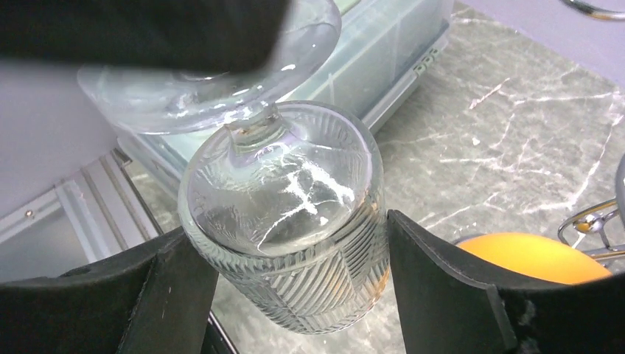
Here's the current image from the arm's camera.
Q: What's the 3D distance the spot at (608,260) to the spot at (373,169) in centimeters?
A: 22.5
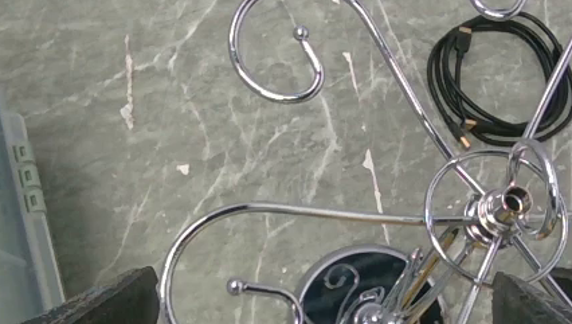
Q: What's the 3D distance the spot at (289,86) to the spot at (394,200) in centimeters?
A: 15.9
